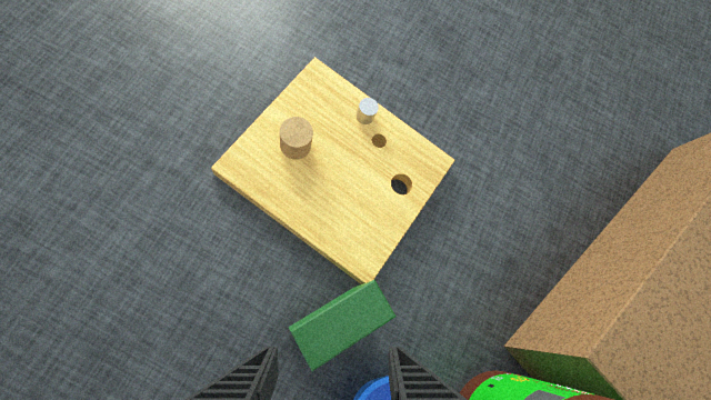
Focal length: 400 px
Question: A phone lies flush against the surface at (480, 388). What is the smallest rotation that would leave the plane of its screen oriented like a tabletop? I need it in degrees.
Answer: 90

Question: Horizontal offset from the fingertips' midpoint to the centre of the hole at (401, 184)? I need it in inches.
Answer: 4

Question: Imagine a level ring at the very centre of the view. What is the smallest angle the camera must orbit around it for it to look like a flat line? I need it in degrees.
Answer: 71

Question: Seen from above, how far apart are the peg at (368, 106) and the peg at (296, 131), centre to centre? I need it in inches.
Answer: 2

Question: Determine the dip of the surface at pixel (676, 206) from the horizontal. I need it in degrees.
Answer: 90

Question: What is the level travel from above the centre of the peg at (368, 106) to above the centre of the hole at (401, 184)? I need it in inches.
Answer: 2

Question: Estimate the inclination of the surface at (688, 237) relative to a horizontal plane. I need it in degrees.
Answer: 1

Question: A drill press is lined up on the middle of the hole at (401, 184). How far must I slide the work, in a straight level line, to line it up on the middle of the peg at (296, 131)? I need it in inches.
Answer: 3

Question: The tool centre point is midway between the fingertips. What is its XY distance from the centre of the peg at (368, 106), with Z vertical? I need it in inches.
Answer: 6

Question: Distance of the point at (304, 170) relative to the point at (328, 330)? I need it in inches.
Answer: 4

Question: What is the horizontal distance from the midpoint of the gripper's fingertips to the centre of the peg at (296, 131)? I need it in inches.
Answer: 5

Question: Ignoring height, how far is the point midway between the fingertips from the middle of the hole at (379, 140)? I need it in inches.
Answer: 5

